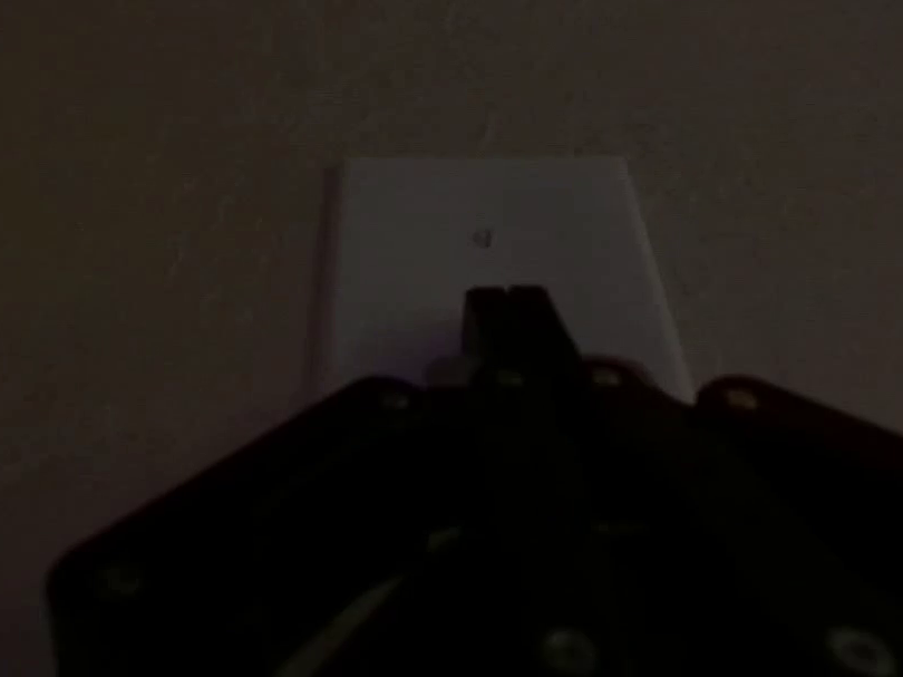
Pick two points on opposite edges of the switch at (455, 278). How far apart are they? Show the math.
Physical size ≈ 8.2 cm
Endpoints: (318, 278), (660, 278)
Size in pixels = 660 - 318 = 342 px
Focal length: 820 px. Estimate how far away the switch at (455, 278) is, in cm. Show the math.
Depth = focal length * physical size / size in pixels = 820 * 8.2 / 342 = 19.7 cm
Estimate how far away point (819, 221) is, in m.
0.207
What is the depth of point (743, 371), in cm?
17.8
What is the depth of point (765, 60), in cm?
25.4
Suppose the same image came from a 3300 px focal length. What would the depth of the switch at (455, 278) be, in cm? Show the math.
Depth = focal length * physical size / size in pixels = 3300 * 8.2 / 342 = 79.1 cm
